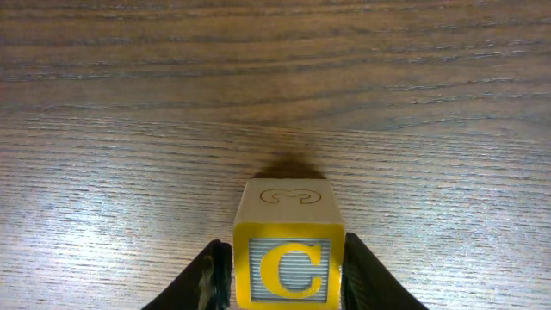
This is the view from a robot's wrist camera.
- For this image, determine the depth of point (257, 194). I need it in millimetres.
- 89 mm or so.
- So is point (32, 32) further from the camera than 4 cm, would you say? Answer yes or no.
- yes
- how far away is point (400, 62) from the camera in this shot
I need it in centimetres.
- It's 8.8 cm away.
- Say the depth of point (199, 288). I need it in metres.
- Roughly 0.068 m from the viewpoint.
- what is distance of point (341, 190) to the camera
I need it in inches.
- Approximately 4.0 in.
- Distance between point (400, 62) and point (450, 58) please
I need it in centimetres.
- Estimated: 1.6 cm.
